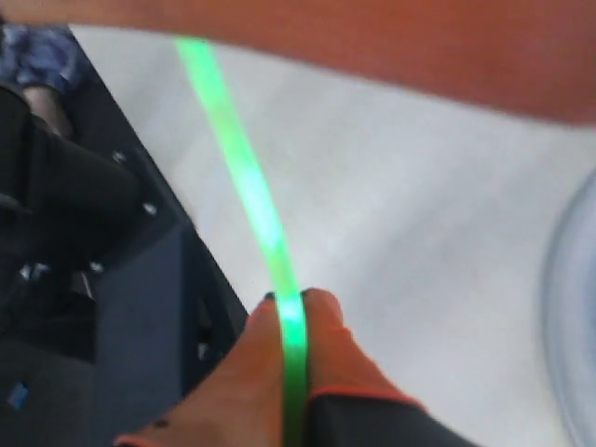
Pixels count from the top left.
How far from the camera would you say the point at <57, 270> is? I'd estimate 0.391 meters.
how far is it the point at <553, 308> to the point at <57, 270> The distance is about 0.368 meters.
What distance separates the point at <237, 258> from the point at <22, 33>? Best guess: 0.739 meters.
Could you estimate how far the point at <553, 308> is from the camera? Roughly 0.241 meters.
